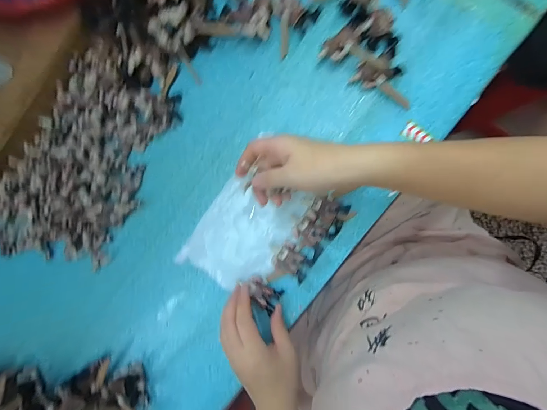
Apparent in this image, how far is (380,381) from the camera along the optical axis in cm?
23.1

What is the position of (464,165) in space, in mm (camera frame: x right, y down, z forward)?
(174, -36, 263)

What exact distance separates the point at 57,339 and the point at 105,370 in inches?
3.98

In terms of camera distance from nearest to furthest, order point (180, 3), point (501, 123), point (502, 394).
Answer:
point (502, 394)
point (180, 3)
point (501, 123)

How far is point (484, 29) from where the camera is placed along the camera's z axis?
33.8 cm

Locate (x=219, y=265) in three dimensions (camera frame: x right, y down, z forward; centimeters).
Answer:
(-7.2, 8.1, 38.6)

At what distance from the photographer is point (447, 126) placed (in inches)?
13.63

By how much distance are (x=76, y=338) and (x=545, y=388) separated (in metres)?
0.505

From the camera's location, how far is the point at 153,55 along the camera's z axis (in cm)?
35.1

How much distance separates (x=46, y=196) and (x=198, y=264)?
0.204 m

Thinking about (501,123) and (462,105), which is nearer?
(462,105)

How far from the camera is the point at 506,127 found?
897mm

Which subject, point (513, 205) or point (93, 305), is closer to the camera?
point (513, 205)

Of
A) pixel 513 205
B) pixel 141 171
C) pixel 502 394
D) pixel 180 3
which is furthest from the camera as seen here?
pixel 141 171

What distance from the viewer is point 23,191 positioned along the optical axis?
35.6 cm

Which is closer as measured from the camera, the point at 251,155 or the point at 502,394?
the point at 502,394

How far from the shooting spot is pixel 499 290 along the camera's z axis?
0.883 feet

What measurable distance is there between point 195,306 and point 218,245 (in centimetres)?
8.8

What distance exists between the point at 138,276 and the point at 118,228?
71 mm

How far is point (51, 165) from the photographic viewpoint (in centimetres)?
34.9

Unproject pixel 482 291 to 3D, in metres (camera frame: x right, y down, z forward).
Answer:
(0.196, 0.082, 0.271)

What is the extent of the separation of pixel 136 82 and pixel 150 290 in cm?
27.2

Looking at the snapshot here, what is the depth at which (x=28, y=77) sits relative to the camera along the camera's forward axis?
35.1 centimetres
